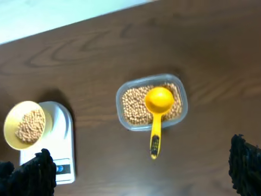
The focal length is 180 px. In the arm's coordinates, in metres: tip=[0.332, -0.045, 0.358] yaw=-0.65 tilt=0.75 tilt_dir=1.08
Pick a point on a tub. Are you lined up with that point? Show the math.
Tub: at (134, 109)
Where the gripper would land if it went straight down: (156, 155)
Offset right in the picture ≈ -0.050 m
Offset up in the picture ≈ 0.106 m
Picture right, in the arm's axes = (cos(yaw), sin(yaw)) = (cos(-0.65), sin(-0.65)) = (0.796, -0.605)
Picture up, in the arm's axes = (-sin(yaw), cos(yaw)) = (0.605, 0.796)
Move = offset right × picture right + offset up × picture up = -0.050 × (0.796, -0.605) + 0.106 × (0.605, 0.796) = (0.024, 0.115) m
Goal = tip + move = (0.332, -0.045) + (0.024, 0.115) = (0.356, 0.070) m
Length of the move = √(0.024² + 0.115²) = 0.117 m
Lined up (within 0.02 m)? 0.117 ≥ 0.02, so no
